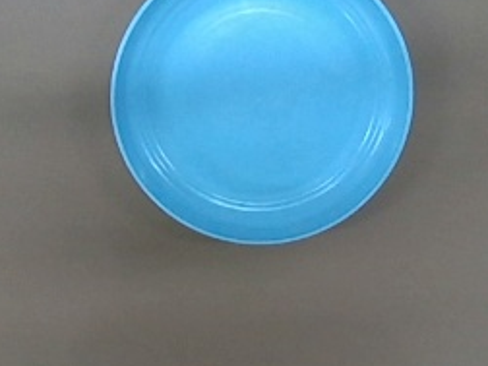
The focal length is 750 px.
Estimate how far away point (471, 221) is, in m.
0.544
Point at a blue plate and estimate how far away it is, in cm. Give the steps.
Pixel: (262, 101)
Endpoints: (111, 94), (411, 94)
Span in pixels = 411 − 111 = 300 px
Real span ≈ 19.6 cm
Distance from the camera = focal length × real span / span in pixels = 750 × 19.6 / 300 = 49.0 cm
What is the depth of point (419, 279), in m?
0.560
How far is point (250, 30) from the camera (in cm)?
49.2
